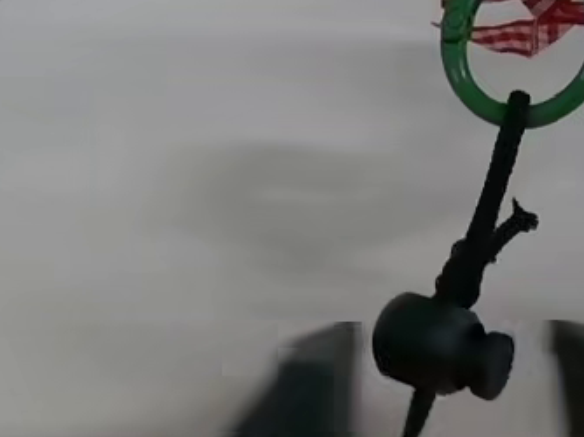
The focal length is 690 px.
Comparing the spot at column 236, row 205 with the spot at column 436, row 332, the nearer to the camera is the spot at column 436, row 332.
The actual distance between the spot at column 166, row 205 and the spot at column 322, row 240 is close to 4.7 cm.
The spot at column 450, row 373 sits 10.0 cm from the camera.
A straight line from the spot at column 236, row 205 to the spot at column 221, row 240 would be 1.6 cm long.
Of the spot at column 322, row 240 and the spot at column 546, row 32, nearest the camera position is the spot at column 546, row 32.
